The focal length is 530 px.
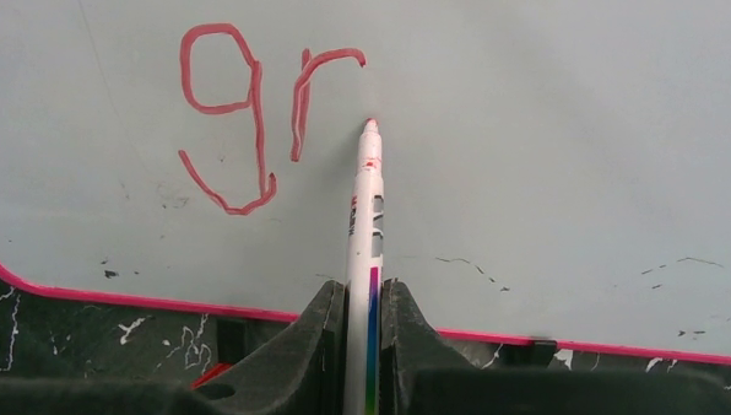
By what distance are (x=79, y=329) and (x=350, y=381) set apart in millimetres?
217

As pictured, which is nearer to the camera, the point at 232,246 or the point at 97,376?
the point at 232,246

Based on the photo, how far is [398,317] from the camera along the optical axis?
0.112 meters

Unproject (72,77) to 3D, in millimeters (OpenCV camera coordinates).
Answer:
(-99, -44, 187)

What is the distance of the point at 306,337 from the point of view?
102mm

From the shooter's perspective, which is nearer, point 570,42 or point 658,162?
point 570,42

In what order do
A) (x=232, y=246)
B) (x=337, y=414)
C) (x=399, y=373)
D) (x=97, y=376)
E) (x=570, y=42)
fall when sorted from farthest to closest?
(x=97, y=376) → (x=232, y=246) → (x=570, y=42) → (x=337, y=414) → (x=399, y=373)

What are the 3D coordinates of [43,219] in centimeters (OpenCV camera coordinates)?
(-13.4, 0.5, 22.7)

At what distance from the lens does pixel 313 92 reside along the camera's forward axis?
0.618ft

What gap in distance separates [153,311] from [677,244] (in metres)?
0.259

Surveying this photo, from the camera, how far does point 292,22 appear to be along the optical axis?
173 mm

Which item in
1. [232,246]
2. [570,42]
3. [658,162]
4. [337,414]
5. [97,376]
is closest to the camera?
[337,414]

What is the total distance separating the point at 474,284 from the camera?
24.8 cm

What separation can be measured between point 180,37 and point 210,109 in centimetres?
2.7

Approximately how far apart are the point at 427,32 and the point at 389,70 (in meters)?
0.018

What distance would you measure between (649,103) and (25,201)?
0.803 feet

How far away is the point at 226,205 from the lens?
0.726 feet

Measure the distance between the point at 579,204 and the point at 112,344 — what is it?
0.780 ft

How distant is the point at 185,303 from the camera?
259 mm

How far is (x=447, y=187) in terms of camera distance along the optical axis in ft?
0.700

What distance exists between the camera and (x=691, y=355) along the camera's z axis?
0.929ft

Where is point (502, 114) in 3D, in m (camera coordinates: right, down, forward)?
(0.050, -0.033, 0.192)

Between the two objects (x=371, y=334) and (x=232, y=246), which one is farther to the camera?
(x=232, y=246)
